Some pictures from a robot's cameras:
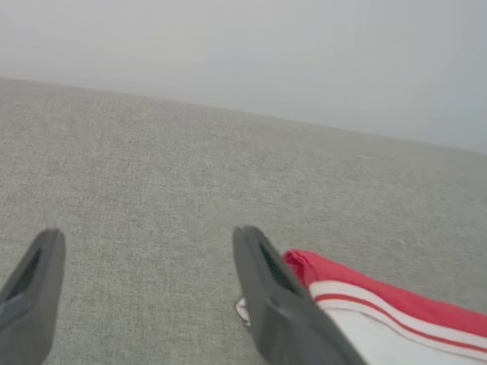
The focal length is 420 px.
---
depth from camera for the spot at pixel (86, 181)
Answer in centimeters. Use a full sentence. The spot at pixel (86, 181) lies at roughly 25.6 cm from the camera.
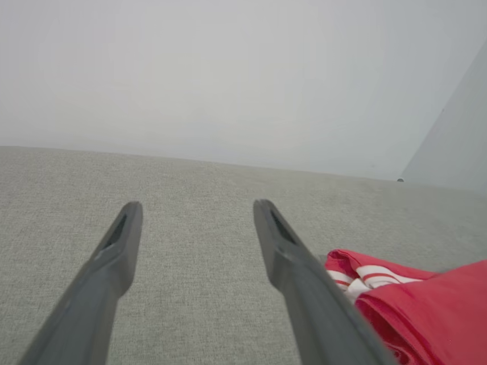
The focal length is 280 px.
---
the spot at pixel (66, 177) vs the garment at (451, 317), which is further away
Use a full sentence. Of the spot at pixel (66, 177) and the garment at (451, 317), the one farther from the camera is the spot at pixel (66, 177).
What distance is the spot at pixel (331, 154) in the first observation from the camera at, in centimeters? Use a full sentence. The distance from the camera to the spot at pixel (331, 154) in the first observation comes out to 34.6 cm.
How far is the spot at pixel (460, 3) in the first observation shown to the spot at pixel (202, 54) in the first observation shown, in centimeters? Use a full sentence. The spot at pixel (460, 3) in the first observation shown and the spot at pixel (202, 54) in the first observation shown are 29.8 cm apart.
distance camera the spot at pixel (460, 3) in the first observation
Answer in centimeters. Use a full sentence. The spot at pixel (460, 3) in the first observation is at a depth of 53.2 cm.
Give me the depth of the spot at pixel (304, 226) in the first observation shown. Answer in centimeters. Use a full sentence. The picture puts the spot at pixel (304, 226) in the first observation shown at a depth of 26.9 cm.
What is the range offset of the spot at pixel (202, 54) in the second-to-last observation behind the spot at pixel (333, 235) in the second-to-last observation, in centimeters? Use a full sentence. Seen from the camera, the spot at pixel (202, 54) in the second-to-last observation lies further off than the spot at pixel (333, 235) in the second-to-last observation by about 24.1 cm.
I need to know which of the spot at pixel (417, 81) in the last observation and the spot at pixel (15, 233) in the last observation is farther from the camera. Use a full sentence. Comparing the spot at pixel (15, 233) in the last observation and the spot at pixel (417, 81) in the last observation, the more distant object is the spot at pixel (417, 81) in the last observation.
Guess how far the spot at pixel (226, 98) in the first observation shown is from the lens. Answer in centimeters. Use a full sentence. From where the picture was taken, the spot at pixel (226, 98) in the first observation shown is about 54.8 cm away.
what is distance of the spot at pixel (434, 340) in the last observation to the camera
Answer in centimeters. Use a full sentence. The spot at pixel (434, 340) in the last observation appears at a camera distance of 21.3 cm.
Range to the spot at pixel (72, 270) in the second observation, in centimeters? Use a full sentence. The range from the camera to the spot at pixel (72, 270) in the second observation is 20.7 cm.
